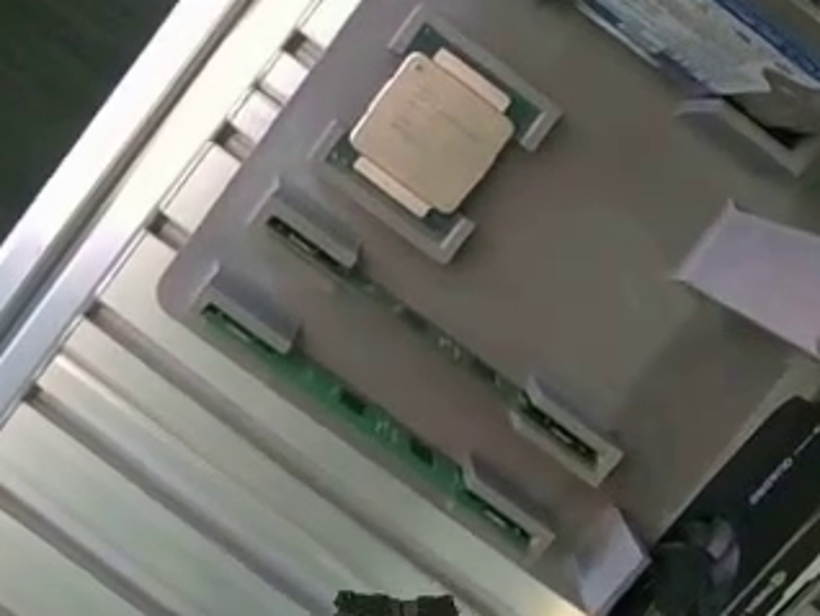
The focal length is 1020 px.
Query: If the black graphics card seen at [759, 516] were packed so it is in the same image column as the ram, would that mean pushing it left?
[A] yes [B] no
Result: [A]
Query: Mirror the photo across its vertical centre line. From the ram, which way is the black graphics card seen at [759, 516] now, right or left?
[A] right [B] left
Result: [B]
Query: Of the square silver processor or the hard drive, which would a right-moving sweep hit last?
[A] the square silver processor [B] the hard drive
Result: [B]
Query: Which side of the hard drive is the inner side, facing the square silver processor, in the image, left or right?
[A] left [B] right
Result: [A]
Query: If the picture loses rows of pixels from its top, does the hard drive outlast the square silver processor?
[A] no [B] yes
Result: [A]
